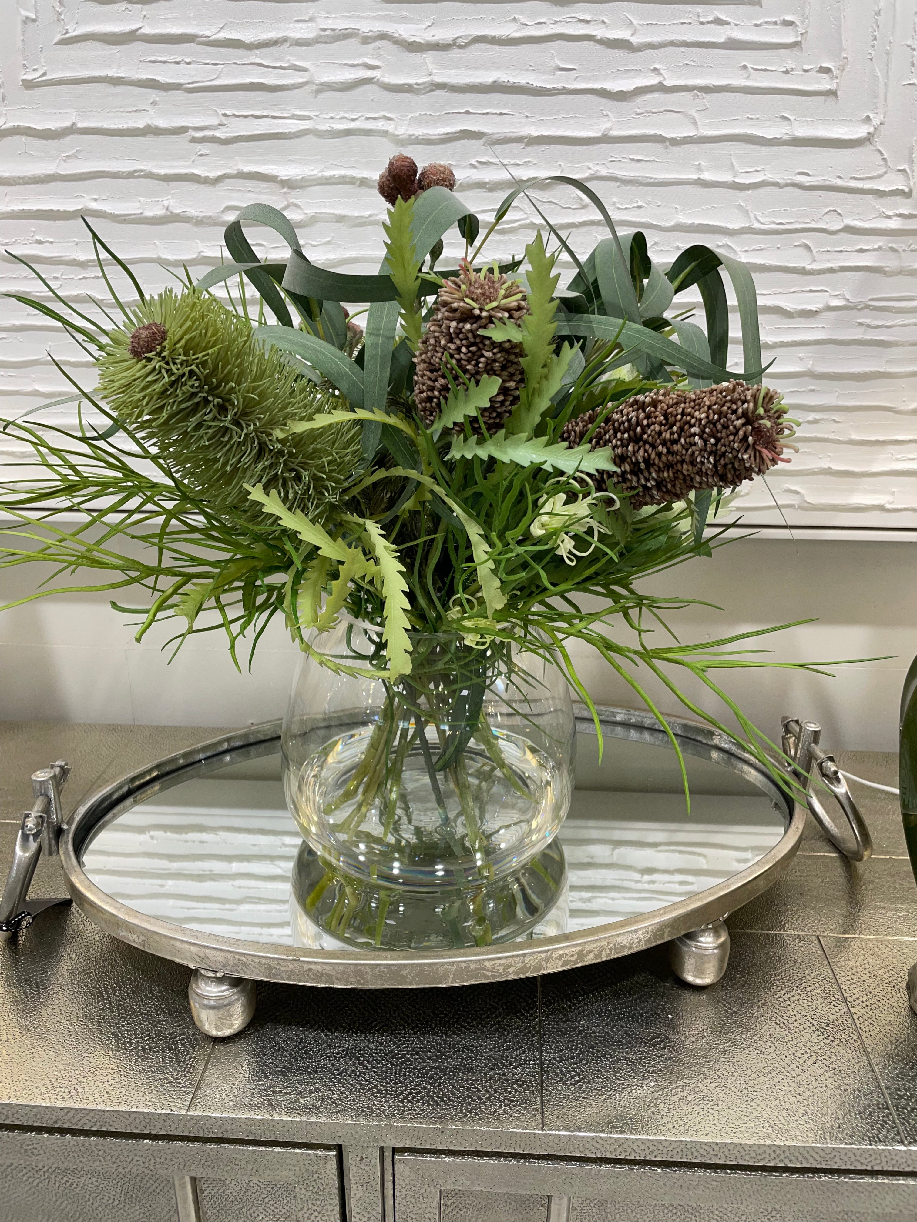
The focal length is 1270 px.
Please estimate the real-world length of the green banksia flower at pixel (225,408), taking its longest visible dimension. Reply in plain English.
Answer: The real-world length of the green banksia flower at pixel (225,408) comes to approximately 6.5 in.
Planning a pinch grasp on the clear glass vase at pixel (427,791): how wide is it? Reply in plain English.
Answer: The width of the clear glass vase at pixel (427,791) is 8.8 in.
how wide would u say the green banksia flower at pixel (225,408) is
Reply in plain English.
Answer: The width across the green banksia flower at pixel (225,408) works out to 3.7 in.
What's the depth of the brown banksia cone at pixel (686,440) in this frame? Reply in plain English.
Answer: In this image, the depth of the brown banksia cone at pixel (686,440) is roughly 29.1 in.
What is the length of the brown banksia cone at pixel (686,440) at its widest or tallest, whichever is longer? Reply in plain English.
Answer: The longest side of the brown banksia cone at pixel (686,440) is approximately 5.3 in.
